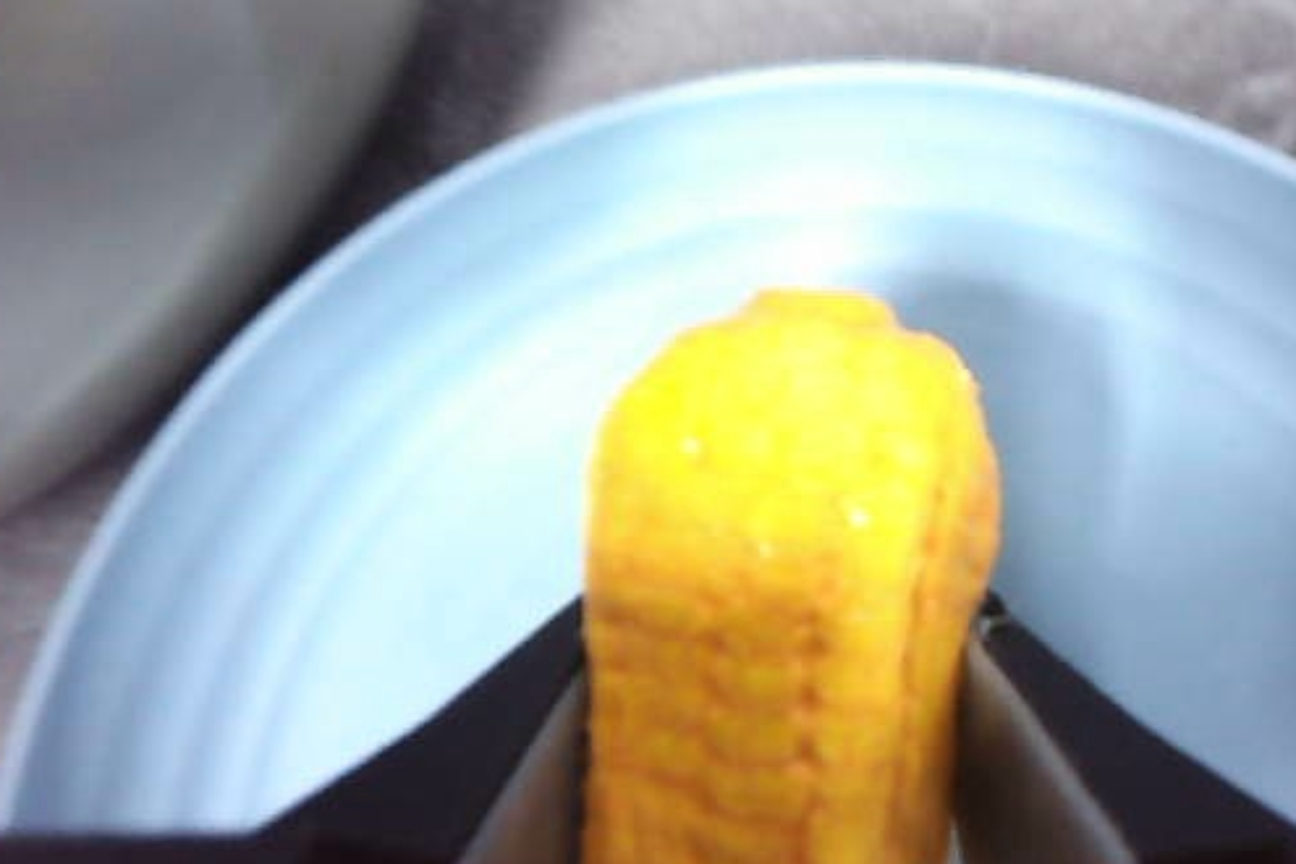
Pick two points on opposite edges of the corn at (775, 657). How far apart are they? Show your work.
Actual size ~ 3.4 cm
Opposite edges: (589, 650), (960, 665)
Size in pixels = sqrt((960 - 589)**2 + (665 - 650)**2) = 371 px
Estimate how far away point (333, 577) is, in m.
0.162
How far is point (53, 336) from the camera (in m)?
0.144
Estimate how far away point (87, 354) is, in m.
0.147
